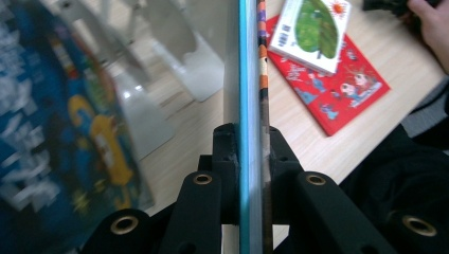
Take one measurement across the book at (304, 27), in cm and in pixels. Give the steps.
True size ≈ 12.8 cm
Edge pixels: (279, 19), (342, 39)
Size in the image = sqrt((342 - 279)^2 + (39 - 19)^2) = 66 px
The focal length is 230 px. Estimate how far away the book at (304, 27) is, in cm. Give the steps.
Depth = focal length * true size / size in the image = 230 * 12.8 / 66 = 44.6 cm
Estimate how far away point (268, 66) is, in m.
0.427
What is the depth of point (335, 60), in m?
0.424
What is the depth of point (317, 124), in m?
0.415
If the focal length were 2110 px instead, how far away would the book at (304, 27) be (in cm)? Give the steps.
Depth = focal length * true size / size in the image = 2110 * 12.8 / 66 = 409.2 cm
